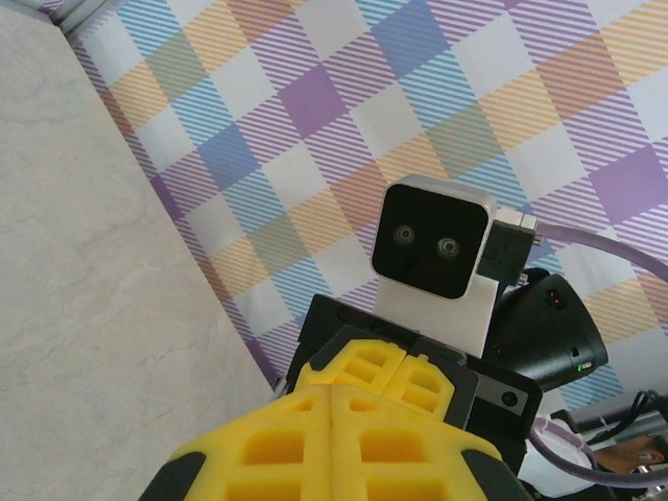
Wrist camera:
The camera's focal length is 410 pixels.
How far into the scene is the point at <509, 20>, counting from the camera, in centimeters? 58.3 centimeters
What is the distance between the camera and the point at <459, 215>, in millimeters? 154 millimeters
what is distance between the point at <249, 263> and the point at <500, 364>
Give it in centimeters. 57.9 centimeters
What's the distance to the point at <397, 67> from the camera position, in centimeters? 62.7 centimeters
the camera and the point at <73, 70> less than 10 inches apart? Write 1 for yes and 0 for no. 0
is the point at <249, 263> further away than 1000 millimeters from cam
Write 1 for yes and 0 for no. 0
